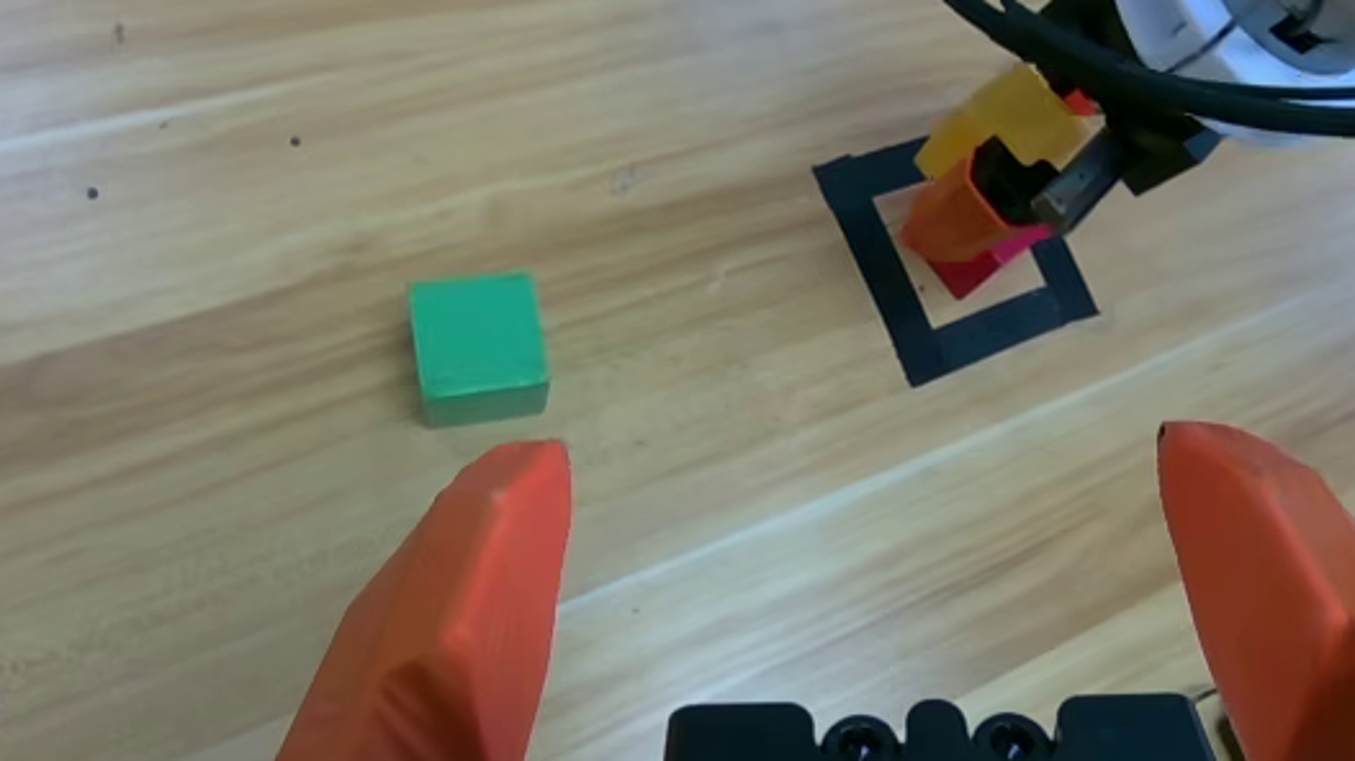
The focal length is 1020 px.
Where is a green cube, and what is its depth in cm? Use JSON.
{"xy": [479, 340], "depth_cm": 32.9}
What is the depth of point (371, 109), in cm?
38.1
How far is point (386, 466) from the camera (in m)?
0.350
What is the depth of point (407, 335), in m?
0.363
